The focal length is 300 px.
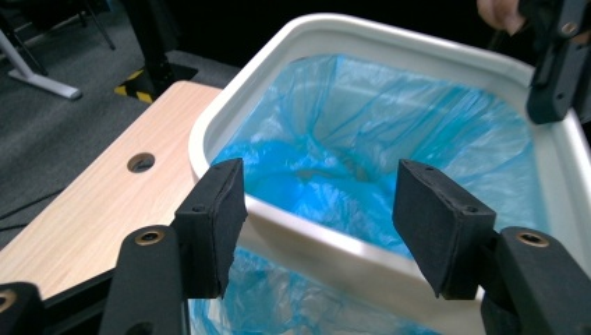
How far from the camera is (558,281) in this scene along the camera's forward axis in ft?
0.18

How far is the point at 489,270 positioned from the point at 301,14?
1338mm

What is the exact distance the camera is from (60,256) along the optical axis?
440 mm

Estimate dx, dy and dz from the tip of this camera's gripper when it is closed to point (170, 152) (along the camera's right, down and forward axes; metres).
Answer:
(-0.245, -0.035, 0.458)

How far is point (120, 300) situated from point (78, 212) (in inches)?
21.35

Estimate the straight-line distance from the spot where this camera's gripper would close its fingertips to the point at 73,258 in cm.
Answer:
48.2

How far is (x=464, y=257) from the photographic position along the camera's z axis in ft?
0.23

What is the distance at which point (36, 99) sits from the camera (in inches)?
64.45

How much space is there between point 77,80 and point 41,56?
422 millimetres

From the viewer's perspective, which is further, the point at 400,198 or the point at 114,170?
the point at 114,170

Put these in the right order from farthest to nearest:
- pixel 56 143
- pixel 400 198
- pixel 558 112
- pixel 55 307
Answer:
pixel 56 143
pixel 558 112
pixel 400 198
pixel 55 307

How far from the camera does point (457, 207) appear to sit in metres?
0.07

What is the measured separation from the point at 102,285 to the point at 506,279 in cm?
8.5

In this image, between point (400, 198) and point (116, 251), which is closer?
point (400, 198)

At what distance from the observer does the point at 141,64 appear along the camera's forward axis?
186.1cm

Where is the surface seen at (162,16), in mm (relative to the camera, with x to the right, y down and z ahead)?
(-669, -763, 1515)

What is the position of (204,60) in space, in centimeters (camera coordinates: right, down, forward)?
(-53.7, -63.0, 178.2)

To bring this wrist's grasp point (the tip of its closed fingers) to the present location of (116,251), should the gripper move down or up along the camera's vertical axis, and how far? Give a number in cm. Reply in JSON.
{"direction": "down", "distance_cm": 11.7}

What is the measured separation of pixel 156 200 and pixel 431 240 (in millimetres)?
502

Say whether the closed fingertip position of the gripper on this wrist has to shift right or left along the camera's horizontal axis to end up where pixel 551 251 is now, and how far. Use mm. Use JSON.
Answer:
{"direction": "right", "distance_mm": 43}

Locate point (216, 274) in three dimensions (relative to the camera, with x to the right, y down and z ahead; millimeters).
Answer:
(-20, 27, 76)

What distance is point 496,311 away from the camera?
6.4 cm

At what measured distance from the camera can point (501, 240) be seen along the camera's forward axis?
0.07 meters

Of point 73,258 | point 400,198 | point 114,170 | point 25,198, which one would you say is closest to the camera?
point 400,198

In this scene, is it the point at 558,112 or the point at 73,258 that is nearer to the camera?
the point at 558,112

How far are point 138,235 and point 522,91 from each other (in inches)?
10.13

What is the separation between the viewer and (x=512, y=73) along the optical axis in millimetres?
218
